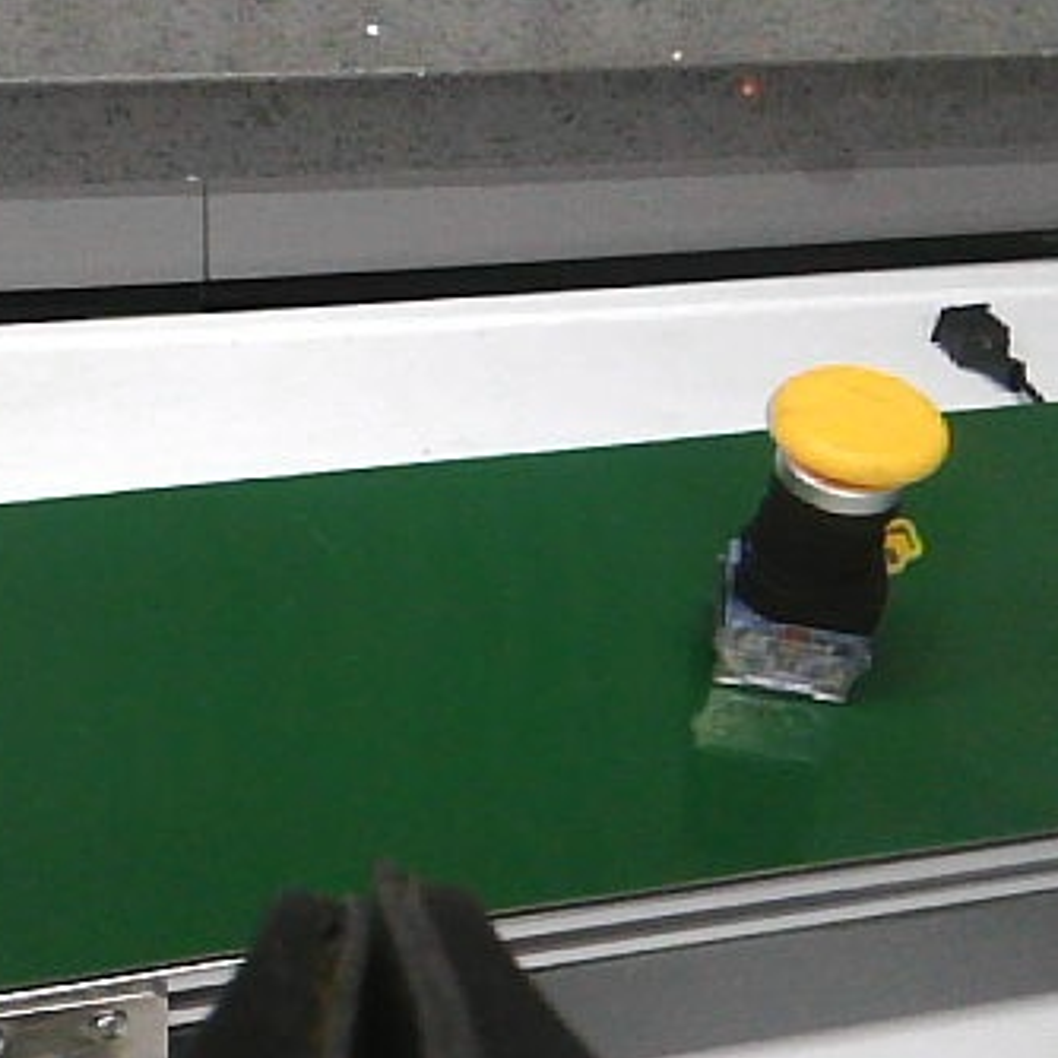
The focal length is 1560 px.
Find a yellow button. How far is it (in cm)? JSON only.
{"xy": [860, 429], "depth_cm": 34.4}
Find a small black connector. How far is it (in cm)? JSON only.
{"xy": [967, 334], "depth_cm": 61.1}
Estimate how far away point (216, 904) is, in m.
0.332
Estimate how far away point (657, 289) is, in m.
0.633
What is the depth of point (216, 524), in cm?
41.6
